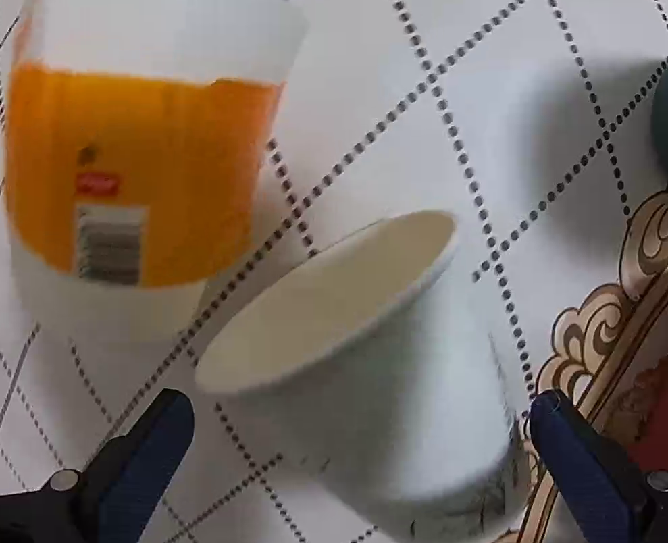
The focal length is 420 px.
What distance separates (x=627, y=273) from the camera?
13.6cm

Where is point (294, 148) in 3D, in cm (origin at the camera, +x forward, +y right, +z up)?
(13.7, -1.4, 4.2)

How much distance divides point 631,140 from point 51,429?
30.1 cm

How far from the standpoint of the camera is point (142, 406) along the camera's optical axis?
16.0cm

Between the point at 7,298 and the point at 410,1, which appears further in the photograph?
the point at 7,298

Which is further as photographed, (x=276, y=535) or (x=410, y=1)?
(x=276, y=535)

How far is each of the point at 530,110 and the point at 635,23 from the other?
7.4cm

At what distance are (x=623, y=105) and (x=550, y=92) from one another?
35 millimetres

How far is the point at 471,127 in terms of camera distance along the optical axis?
0.431ft

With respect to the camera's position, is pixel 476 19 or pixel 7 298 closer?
pixel 476 19

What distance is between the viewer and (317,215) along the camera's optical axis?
5.52 inches

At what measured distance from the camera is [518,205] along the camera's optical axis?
13.5 cm

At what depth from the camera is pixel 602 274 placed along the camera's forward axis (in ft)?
0.45

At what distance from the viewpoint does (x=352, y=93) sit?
5.19 inches

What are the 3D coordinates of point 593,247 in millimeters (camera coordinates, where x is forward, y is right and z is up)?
(136, 99, 9)

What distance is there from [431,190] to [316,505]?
141 millimetres

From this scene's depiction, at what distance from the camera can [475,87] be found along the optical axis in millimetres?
128

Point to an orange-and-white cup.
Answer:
[141, 150]
